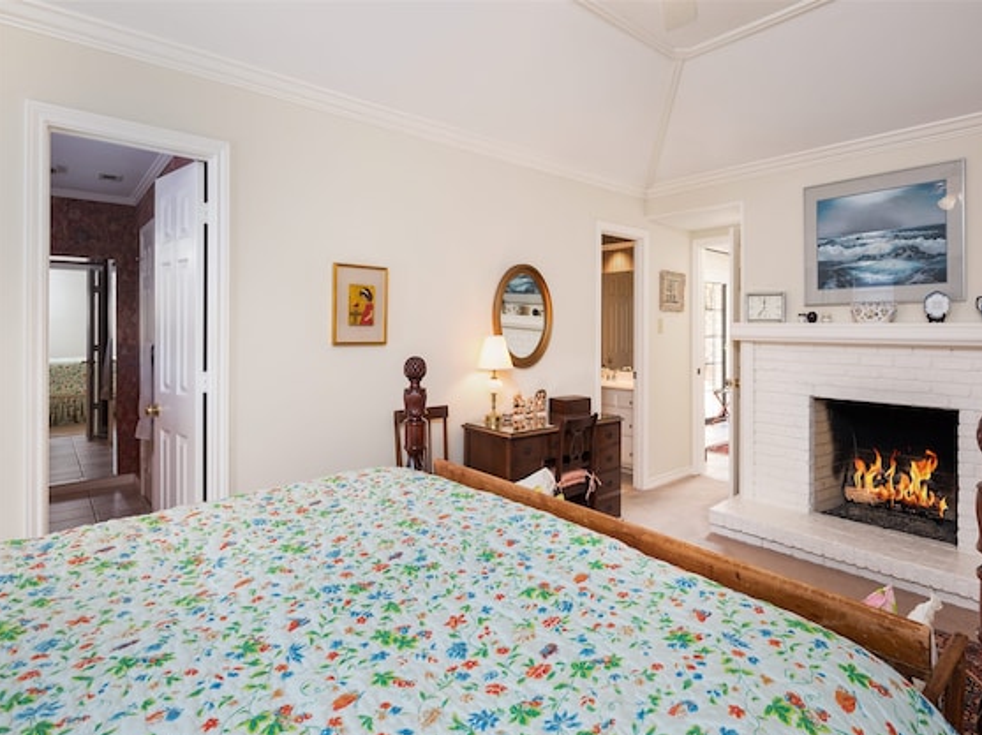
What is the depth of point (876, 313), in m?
3.715
